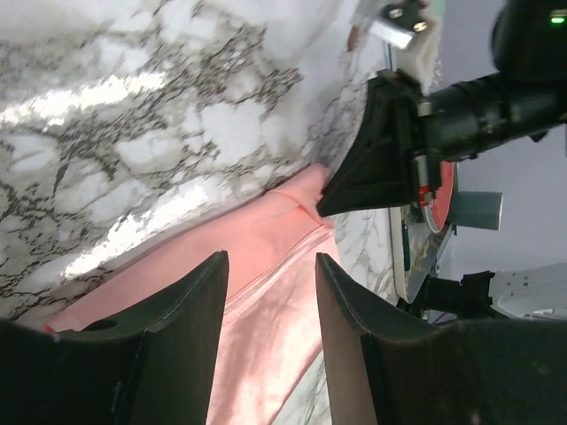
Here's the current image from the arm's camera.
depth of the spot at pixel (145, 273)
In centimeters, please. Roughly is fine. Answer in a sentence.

The spot at pixel (145, 273) lies at roughly 18 centimeters from the camera.

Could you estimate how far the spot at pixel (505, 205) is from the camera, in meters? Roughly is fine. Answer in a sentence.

The range from the camera to the spot at pixel (505, 205) is 0.81 meters.

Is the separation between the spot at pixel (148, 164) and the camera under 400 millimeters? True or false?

True.

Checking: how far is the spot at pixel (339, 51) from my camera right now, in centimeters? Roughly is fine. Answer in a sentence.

The depth of the spot at pixel (339, 51) is 35 centimeters.

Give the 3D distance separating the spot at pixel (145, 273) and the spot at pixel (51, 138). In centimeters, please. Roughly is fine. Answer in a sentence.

The spot at pixel (145, 273) and the spot at pixel (51, 138) are 8 centimeters apart.

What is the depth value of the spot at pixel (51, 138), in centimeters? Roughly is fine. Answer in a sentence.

The range from the camera to the spot at pixel (51, 138) is 15 centimeters.

